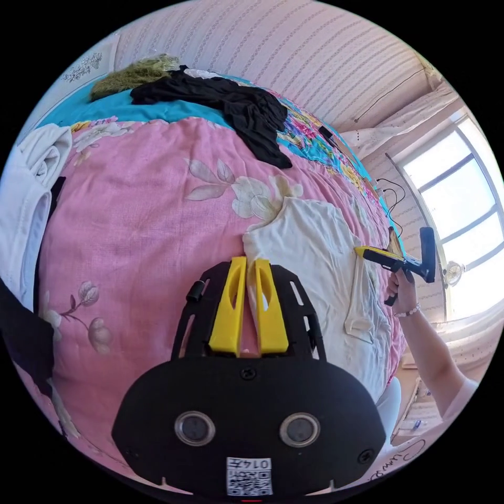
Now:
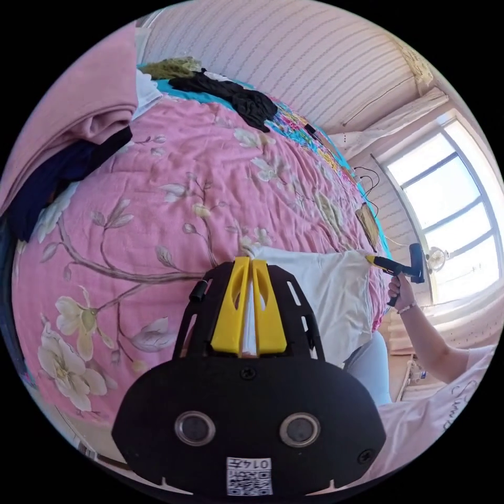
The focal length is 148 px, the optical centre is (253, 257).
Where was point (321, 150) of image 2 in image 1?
[343, 164]
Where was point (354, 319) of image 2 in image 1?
hidden
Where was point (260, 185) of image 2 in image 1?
hidden
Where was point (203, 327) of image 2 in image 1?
on the gripper
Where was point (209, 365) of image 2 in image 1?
on the gripper
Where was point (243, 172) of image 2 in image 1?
hidden
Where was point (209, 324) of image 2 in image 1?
on the gripper
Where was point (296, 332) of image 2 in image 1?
on the gripper
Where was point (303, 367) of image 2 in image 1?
on the gripper
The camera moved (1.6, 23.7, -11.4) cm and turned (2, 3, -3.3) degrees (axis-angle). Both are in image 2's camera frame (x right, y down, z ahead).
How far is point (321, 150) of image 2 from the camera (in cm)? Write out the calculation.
Match in image 1: (343, 164)
Lens distortion: too large to triangulate
Depth ~ 68.7 cm
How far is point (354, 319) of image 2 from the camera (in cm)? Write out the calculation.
Match in image 1: hidden, so can't triangulate
Depth ~ 29.4 cm
